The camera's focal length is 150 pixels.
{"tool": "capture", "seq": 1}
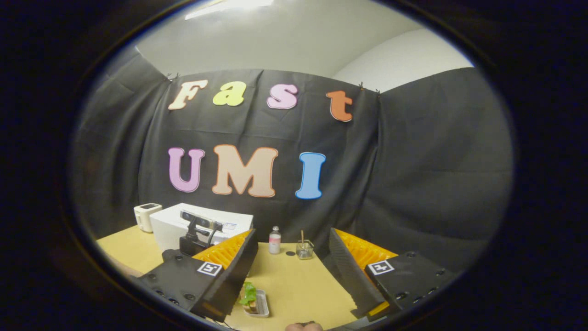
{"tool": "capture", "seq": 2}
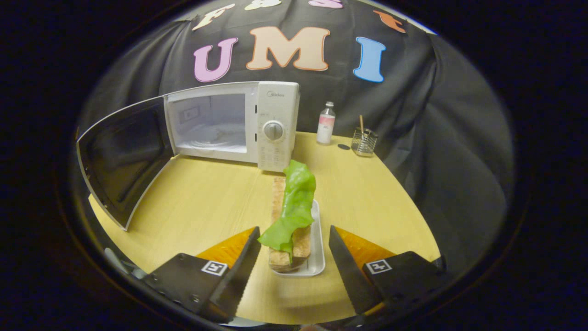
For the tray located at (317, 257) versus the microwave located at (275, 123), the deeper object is the microwave.
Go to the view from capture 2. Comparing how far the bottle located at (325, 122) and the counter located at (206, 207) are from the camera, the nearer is the counter.
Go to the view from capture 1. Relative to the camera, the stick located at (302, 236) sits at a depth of 75.0 cm.
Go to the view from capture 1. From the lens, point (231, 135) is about 80.0 cm away.
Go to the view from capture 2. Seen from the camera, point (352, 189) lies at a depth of 37.4 cm.
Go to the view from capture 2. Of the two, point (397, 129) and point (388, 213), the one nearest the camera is point (388, 213).
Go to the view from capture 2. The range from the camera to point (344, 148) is 60.7 cm.
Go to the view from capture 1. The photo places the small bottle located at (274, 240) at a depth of 69.0 cm.
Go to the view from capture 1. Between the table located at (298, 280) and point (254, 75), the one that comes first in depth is the table located at (298, 280).
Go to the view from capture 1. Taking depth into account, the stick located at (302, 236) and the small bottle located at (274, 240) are 16.2 cm apart.
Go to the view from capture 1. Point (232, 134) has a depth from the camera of 80.2 cm.
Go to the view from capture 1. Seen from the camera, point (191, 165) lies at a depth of 74.2 cm.
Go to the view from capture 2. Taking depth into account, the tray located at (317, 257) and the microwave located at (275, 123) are 30.1 cm apart.
